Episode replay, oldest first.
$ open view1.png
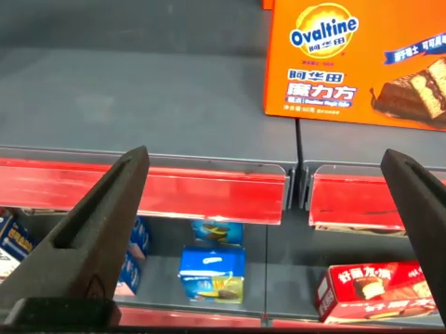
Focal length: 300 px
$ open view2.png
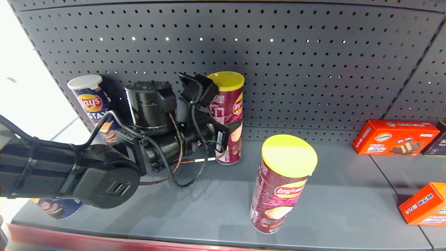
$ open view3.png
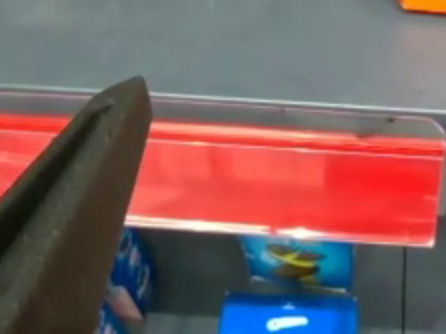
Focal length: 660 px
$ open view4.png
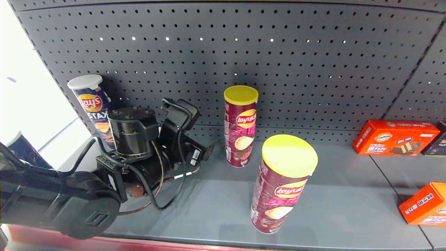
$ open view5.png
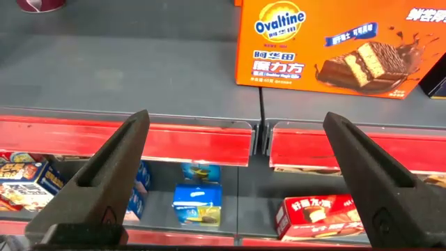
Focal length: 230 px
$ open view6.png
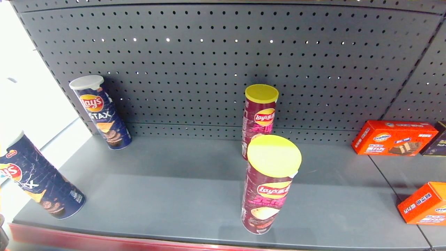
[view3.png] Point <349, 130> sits 0.213 m from the camera.
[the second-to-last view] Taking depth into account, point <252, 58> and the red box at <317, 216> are 0.386 m apart.
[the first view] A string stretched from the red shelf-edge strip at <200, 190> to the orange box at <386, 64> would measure 0.153 m.
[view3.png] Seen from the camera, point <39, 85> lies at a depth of 0.242 m.
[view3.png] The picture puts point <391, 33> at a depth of 0.232 m.
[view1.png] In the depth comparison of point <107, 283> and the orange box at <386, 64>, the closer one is point <107, 283>.
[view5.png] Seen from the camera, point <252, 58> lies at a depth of 0.219 m.
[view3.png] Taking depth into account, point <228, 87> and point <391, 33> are 0.063 m apart.
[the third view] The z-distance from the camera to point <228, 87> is 0.229 m.
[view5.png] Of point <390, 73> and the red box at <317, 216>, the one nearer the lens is point <390, 73>.
